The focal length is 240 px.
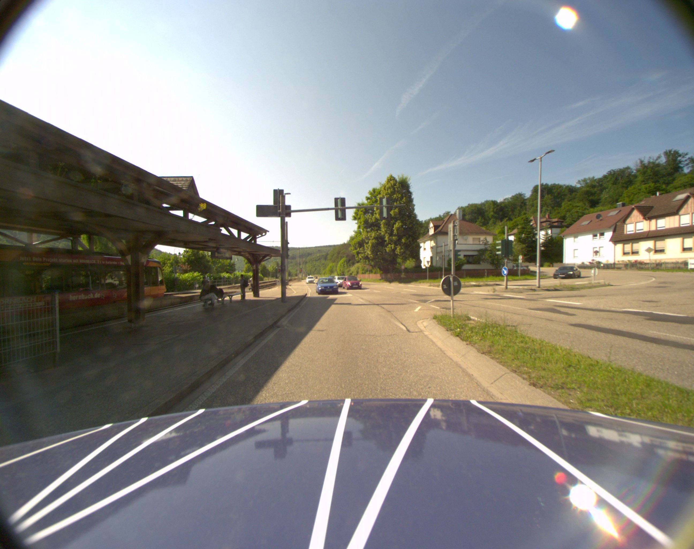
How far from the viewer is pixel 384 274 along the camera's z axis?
42352 mm

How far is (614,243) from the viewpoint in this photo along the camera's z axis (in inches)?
1562

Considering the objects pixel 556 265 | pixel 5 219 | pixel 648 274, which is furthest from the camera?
pixel 556 265

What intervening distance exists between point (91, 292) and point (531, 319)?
21471 mm

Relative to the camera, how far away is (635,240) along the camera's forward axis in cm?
3688

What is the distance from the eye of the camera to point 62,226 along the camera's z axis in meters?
6.18

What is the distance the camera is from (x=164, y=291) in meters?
20.0

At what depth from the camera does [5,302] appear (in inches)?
411

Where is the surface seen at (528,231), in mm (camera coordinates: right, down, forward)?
(43558, -10952, 58981)

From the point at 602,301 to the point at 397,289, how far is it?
46.9 ft

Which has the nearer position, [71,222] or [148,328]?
[71,222]

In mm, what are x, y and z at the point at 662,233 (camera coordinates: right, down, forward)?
(43095, -5972, 33420)

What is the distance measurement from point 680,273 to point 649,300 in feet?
84.8

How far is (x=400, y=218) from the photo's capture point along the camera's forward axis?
125 ft

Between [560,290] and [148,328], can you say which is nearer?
[148,328]

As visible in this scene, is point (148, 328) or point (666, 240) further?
point (666, 240)

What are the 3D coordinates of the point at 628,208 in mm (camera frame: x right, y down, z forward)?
(43155, -10505, 37508)

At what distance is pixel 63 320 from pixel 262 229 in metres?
10.5

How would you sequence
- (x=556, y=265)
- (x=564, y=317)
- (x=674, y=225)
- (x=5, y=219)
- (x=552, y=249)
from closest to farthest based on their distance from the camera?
(x=5, y=219)
(x=564, y=317)
(x=674, y=225)
(x=556, y=265)
(x=552, y=249)

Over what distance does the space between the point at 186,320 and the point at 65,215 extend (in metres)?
5.69

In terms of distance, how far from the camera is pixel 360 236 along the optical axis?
135ft

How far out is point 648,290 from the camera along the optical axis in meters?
13.8

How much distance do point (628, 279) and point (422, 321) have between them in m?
27.1
